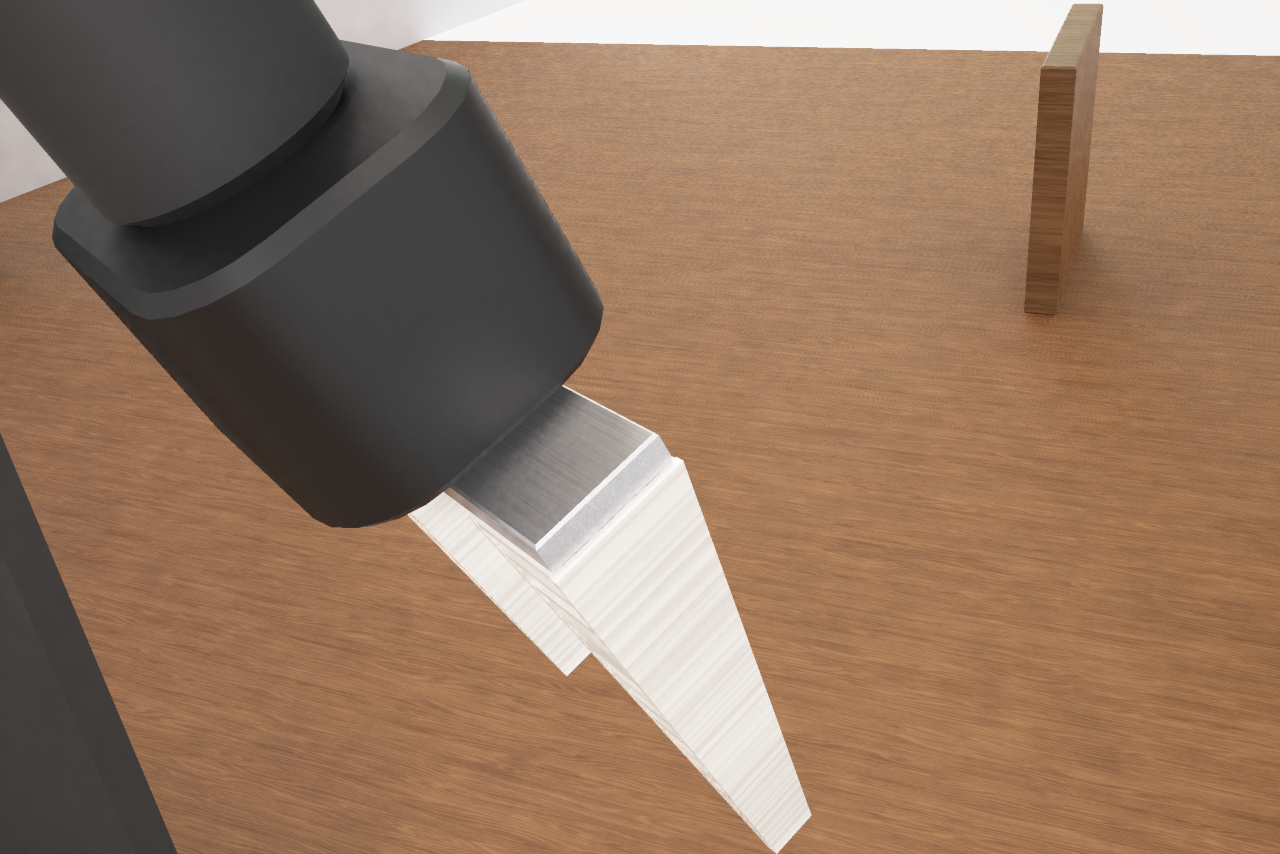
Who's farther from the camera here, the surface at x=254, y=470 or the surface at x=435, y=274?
the surface at x=254, y=470
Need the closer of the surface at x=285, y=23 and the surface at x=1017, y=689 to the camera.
the surface at x=285, y=23
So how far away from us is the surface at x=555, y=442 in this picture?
approx. 187 mm
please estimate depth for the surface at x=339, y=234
approx. 166 mm
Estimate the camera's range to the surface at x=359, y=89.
approx. 189 mm
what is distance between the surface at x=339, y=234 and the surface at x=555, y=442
approx. 44 mm
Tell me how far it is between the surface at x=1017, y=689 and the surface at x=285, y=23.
approx. 1689 mm
